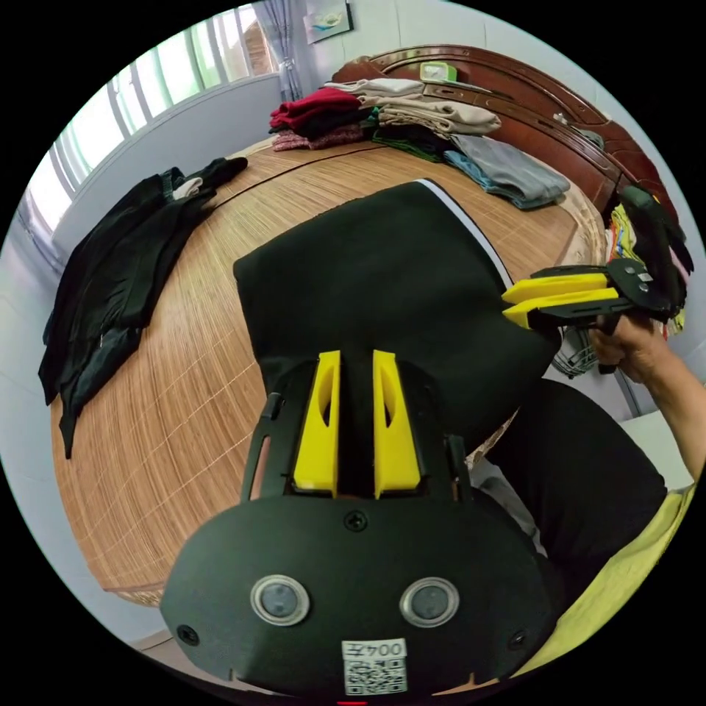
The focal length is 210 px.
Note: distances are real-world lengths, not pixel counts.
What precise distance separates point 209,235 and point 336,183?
0.373 metres

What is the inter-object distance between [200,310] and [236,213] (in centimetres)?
34.5

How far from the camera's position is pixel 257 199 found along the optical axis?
457 mm

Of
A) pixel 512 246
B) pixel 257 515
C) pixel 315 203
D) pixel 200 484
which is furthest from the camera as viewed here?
pixel 315 203

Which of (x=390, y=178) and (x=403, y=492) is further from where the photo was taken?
(x=390, y=178)

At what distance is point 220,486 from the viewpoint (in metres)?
0.206

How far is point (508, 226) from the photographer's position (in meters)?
0.345

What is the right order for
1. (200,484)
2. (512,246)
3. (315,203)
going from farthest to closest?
(315,203) > (512,246) > (200,484)

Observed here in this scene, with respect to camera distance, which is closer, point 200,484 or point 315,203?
point 200,484

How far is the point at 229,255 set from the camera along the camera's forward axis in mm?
367

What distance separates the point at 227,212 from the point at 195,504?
70.9 cm

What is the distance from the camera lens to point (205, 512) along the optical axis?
0.625 ft

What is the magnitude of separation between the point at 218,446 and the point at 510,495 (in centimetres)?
88.2

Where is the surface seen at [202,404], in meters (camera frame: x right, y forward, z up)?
(-0.222, 0.250, -0.063)

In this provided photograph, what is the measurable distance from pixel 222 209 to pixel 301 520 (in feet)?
2.545

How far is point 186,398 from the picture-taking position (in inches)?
10.06

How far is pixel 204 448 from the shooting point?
0.740ft

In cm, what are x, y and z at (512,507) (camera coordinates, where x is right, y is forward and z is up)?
(53.3, 47.3, -49.7)

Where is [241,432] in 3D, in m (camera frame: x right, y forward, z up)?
(-0.145, 0.233, -0.090)

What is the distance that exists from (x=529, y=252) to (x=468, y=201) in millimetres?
207

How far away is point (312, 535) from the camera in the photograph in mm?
43

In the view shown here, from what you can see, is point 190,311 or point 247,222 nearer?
point 190,311

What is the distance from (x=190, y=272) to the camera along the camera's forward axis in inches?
14.47
